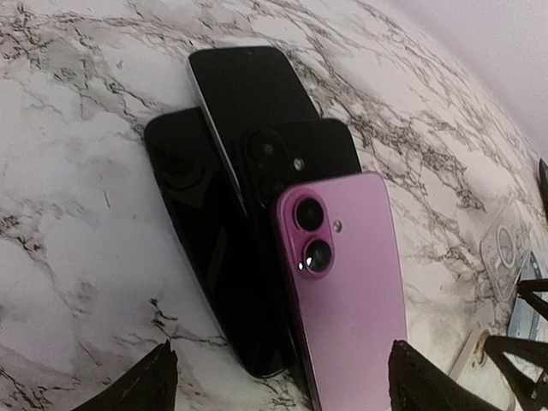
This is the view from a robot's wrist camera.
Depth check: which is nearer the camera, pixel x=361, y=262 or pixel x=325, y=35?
pixel x=361, y=262

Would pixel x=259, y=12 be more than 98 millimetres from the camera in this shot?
Yes.

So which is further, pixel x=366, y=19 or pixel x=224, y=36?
pixel x=366, y=19

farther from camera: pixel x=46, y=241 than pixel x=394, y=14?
No.

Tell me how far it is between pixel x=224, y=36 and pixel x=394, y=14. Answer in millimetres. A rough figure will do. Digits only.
325

